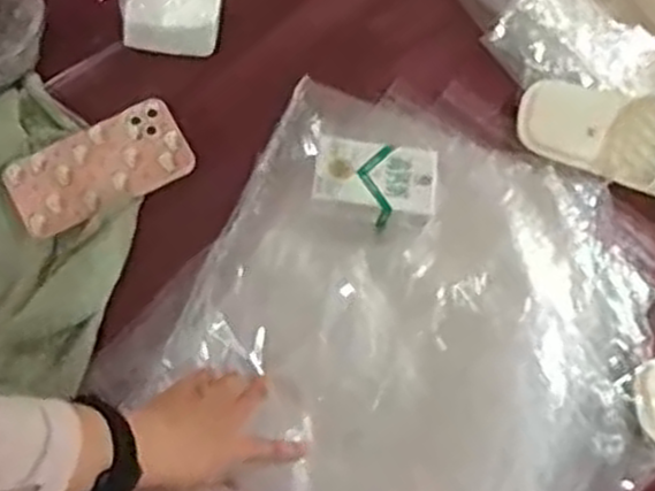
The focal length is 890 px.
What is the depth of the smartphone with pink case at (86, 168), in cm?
81.4
